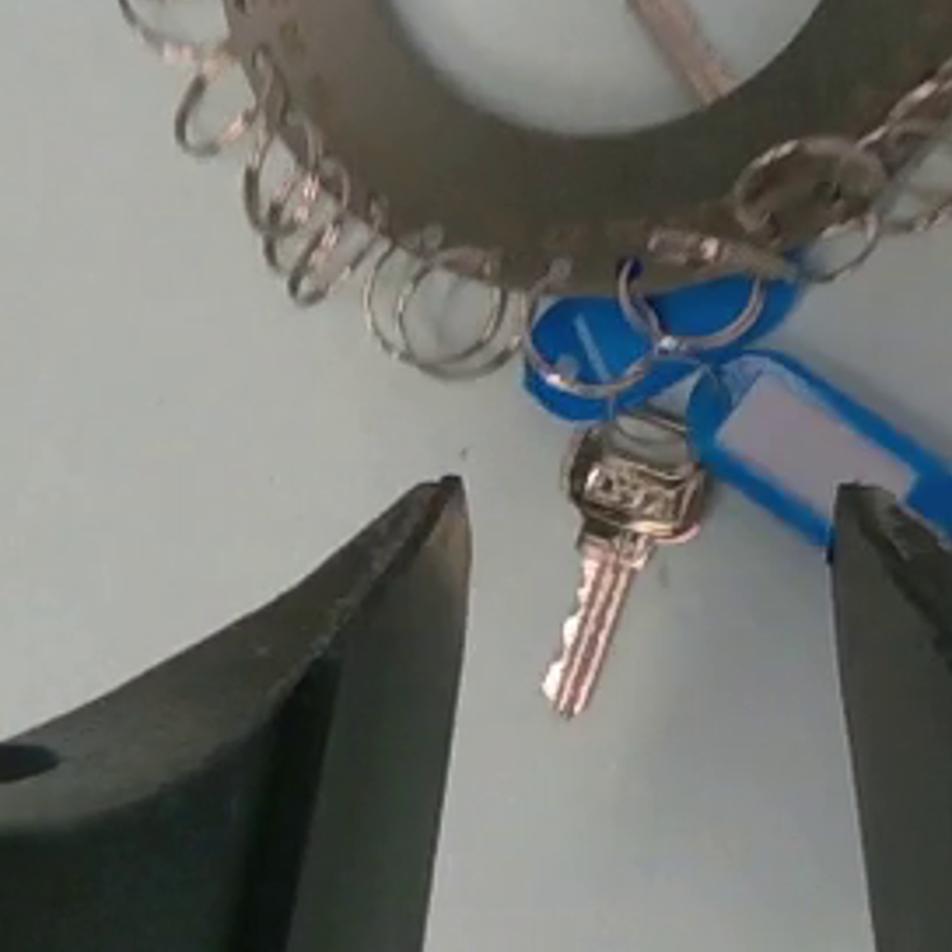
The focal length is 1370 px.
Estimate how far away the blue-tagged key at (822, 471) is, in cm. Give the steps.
Actual size ≈ 2.2 cm
Edges: (787, 524), (865, 408)
Size in pixels = √((865 − 787)² + (524 − 408)²) = 140 px
Distance = focal length × actual size ÷ size in pixels = 1370 × 2.2 ÷ 140 = 21.5 cm
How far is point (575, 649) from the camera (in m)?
0.23
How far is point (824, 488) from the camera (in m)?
0.21
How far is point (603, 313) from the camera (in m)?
0.23
